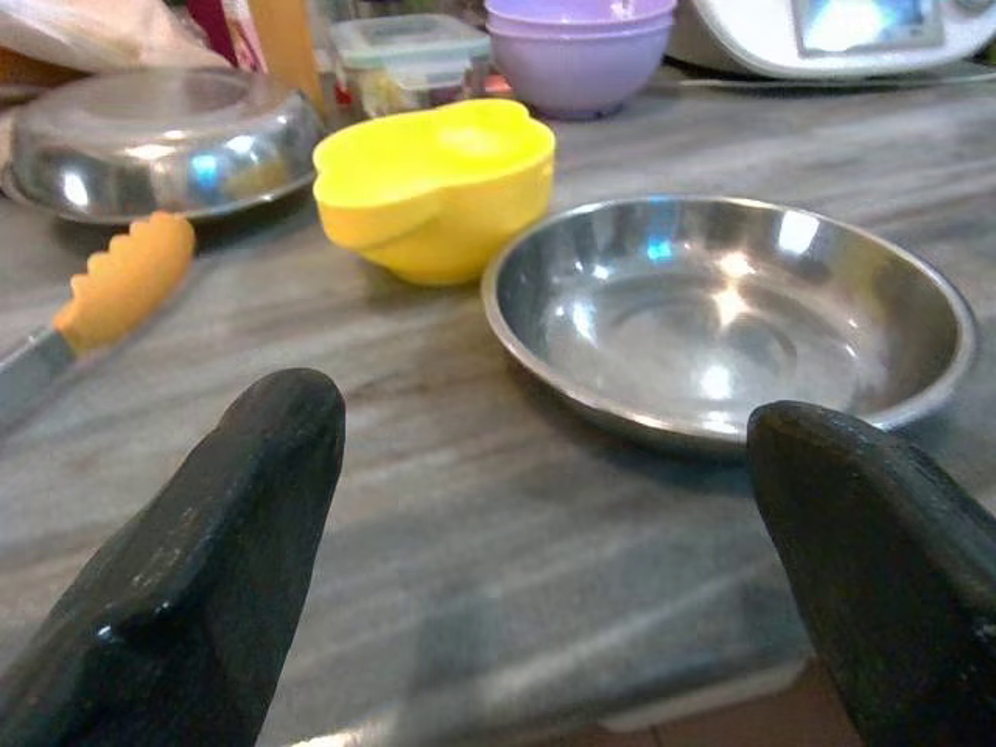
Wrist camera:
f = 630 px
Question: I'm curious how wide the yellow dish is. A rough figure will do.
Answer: Best guess: 9 cm.

